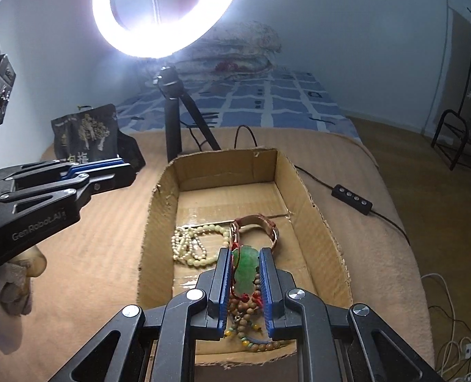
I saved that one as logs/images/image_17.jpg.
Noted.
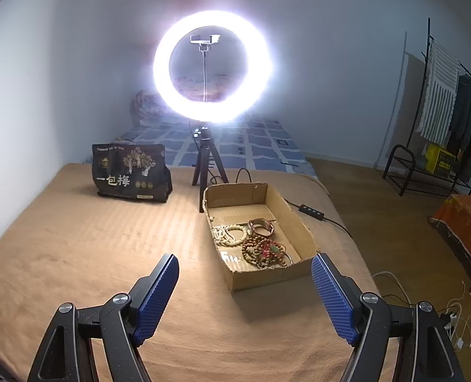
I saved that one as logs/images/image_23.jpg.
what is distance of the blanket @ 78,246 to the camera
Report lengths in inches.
14.2
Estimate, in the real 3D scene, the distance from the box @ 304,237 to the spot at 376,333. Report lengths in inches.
13.8
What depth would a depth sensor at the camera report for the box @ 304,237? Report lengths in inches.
15.2
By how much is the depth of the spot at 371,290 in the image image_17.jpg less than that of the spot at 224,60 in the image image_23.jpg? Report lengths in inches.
7.7
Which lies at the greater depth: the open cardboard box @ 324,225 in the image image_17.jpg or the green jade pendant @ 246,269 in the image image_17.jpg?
open cardboard box
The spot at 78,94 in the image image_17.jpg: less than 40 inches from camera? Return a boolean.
true
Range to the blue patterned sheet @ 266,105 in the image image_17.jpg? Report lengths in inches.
25.8
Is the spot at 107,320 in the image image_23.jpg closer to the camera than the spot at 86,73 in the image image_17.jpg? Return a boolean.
true
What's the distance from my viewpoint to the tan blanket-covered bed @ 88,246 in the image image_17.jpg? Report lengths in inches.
10.1
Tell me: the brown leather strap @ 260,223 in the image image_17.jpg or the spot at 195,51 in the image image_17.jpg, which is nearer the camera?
brown leather strap @ 260,223 in the image image_17.jpg
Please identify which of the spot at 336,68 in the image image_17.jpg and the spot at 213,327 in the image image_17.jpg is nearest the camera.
spot at 213,327 in the image image_17.jpg
